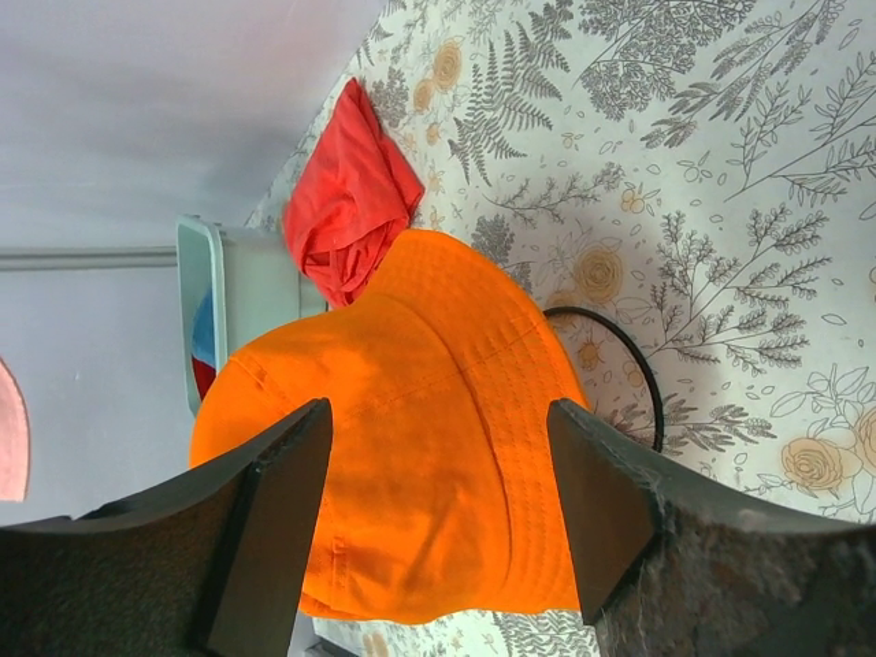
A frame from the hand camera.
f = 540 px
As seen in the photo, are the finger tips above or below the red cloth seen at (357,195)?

Below.

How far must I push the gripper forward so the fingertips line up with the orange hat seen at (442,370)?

6.4 centimeters.

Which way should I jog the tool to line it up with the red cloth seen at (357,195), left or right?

Left.

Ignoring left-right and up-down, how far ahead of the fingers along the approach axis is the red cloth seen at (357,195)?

36.0 centimeters.

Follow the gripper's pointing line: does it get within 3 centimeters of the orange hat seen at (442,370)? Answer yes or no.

No.

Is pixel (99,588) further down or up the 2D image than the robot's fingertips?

Down.

